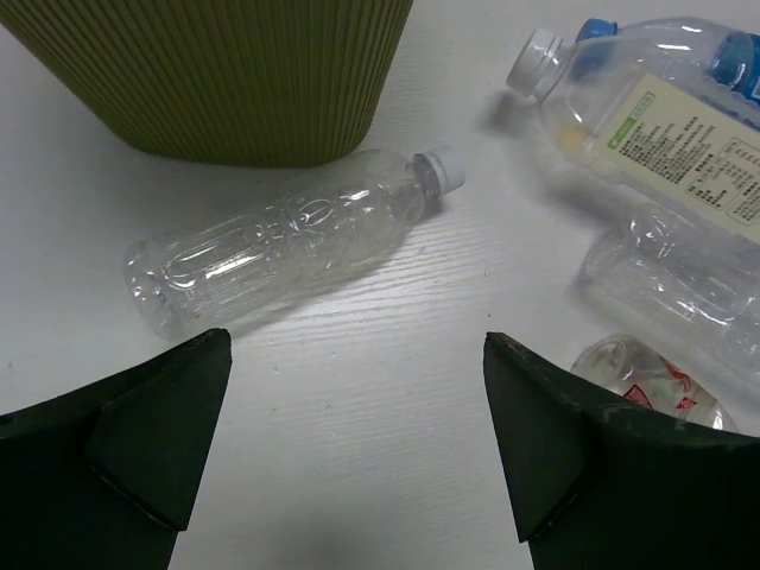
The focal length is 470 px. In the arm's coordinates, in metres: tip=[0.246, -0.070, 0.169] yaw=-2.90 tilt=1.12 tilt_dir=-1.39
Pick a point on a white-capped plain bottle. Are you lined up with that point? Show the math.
White-capped plain bottle: at (249, 264)
Spot straight below the gripper: (330, 371)
Offset right in the picture ≈ -0.056 m
Offset up in the picture ≈ 0.069 m
Picture right, in the arm's axes = (cos(yaw), sin(yaw)) = (cos(-2.90), sin(-2.90)) = (-0.971, -0.239)
Picture up, in the arm's axes = (-sin(yaw), cos(yaw)) = (0.239, -0.971)
Move = offset right · picture right + offset up · picture up = -0.056 · (-0.971, -0.239) + 0.069 · (0.239, -0.971) = (0.071, -0.054) m
New position = tip + move = (0.246, -0.070) + (0.071, -0.054) = (0.317, -0.124) m
Distance to move = √(0.071² + (-0.054)²) = 0.089 m
Lined up (within 0.02 m)? 0.089 ≥ 0.02, so no
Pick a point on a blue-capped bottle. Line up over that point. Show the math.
Blue-capped bottle: at (727, 52)
Spot straight below the gripper: (330, 371)
Offset right in the picture ≈ 0.290 m
Offset up in the picture ≈ 0.238 m
Picture right, in the arm's axes = (cos(yaw), sin(yaw)) = (cos(-2.90), sin(-2.90)) = (-0.971, -0.239)
Picture up, in the arm's axes = (-sin(yaw), cos(yaw)) = (0.239, -0.971)
Move = offset right · picture right + offset up · picture up = 0.290 · (-0.971, -0.239) + 0.238 · (0.239, -0.971) = (-0.225, -0.300) m
New position = tip + move = (0.246, -0.070) + (-0.225, -0.300) = (0.021, -0.370) m
Distance to move = √((-0.225)² + (-0.300)²) = 0.375 m
Lined up to begin with (within 0.02 m)? 0.375 ≥ 0.02, so no
